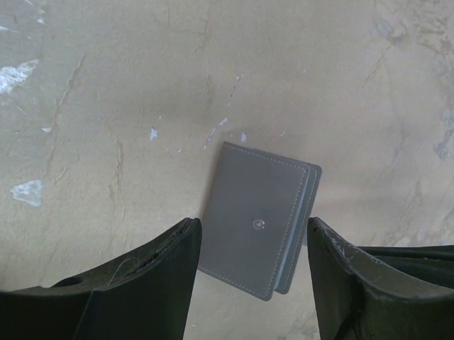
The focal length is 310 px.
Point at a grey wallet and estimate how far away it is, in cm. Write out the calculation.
Position in the image: (265, 183)
Edge pixels: (236, 286), (273, 154)
Apparent span = √((273 - 236)² + (286 - 154)²) = 137 px
True span ≈ 10.3 cm
Depth = focal length · true span / apparent span = 310 · 10.3 / 137 = 23.3 cm
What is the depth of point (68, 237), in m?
0.207
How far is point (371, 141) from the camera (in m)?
0.321
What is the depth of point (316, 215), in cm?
30.5
